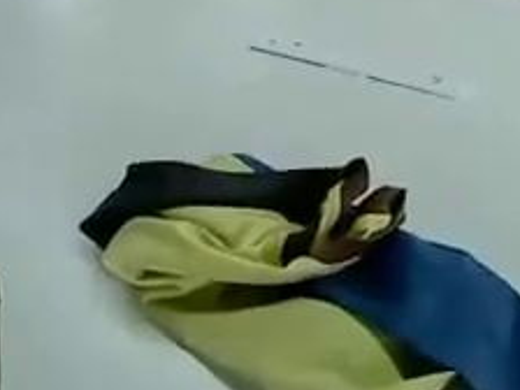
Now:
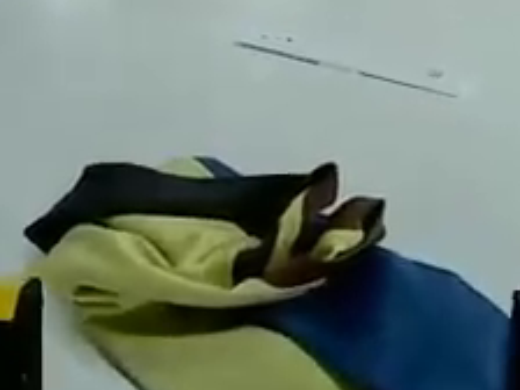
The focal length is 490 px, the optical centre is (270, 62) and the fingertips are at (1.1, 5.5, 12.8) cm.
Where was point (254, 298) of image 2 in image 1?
[304, 274]
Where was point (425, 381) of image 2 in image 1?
[451, 338]
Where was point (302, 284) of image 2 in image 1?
[342, 261]
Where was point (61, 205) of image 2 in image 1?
[111, 201]
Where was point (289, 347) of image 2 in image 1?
[336, 312]
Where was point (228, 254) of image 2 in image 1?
[279, 237]
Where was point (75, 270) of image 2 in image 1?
[140, 257]
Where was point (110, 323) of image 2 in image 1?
[171, 303]
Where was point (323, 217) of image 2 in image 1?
[355, 205]
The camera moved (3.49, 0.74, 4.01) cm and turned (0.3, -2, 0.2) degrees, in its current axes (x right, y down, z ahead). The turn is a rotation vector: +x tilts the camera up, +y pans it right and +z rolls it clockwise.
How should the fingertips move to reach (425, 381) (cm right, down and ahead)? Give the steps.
Match in image 1: (451, 338)
Lens distortion: too large to triangulate
Depth by eye ≈ 17.0 cm
Right of the camera ≈ 6.7 cm
Down from the camera ≈ 13.7 cm
From the fingertips = (right, down, depth) − fingertips = (6.7, 13.7, 17.0) − (1.1, 5.5, 12.8) = (5.6, 8.2, 4.2) cm
Between the fingers? no
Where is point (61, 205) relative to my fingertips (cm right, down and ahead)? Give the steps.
Match in image 1: (111, 201)
Lens distortion: too large to triangulate
Depth by eye ≈ 29.2 cm
Right of the camera ≈ -13.7 cm
Down from the camera ≈ 9.4 cm
From the fingertips = (right, down, depth) − fingertips = (-13.7, 9.4, 29.2) − (1.1, 5.5, 12.8) = (-14.8, 3.9, 16.4) cm
Between the fingers? no
